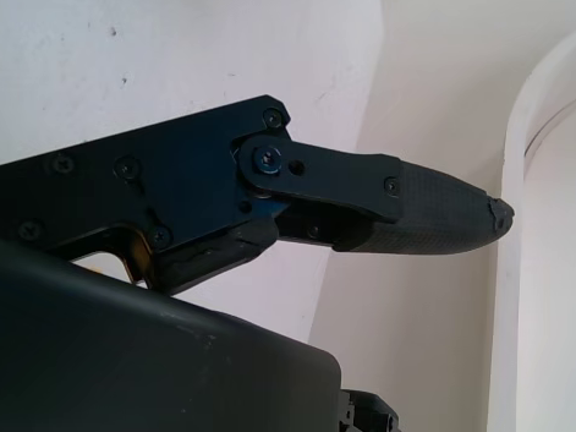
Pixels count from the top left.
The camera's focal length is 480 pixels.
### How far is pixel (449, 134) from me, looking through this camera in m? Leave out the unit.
0.962

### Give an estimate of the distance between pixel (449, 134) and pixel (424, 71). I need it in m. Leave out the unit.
0.177

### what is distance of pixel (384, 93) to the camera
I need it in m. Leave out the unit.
1.037

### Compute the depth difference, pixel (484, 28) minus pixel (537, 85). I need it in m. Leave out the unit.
0.211

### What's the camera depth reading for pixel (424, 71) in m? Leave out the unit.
1.053

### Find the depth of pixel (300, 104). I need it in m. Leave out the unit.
0.541

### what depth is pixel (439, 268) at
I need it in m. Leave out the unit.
0.827

